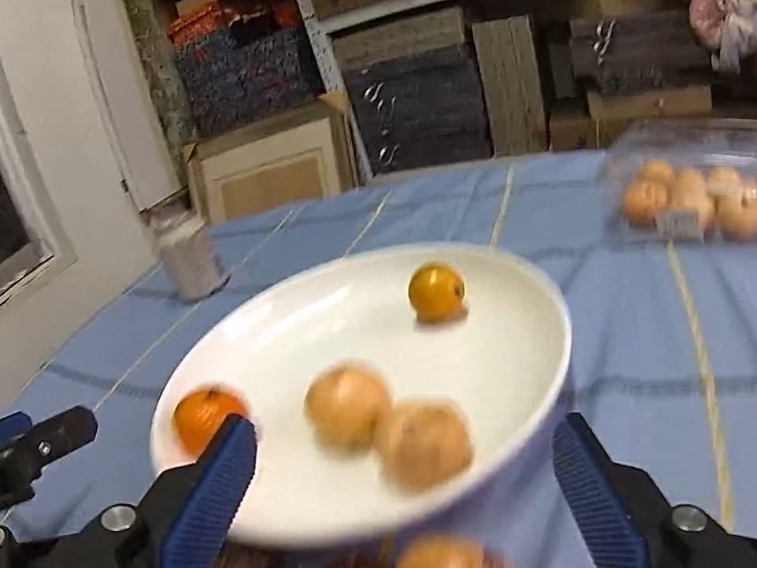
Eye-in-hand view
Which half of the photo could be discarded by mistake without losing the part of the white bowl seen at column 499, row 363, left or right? left
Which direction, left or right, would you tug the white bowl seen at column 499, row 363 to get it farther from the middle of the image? right
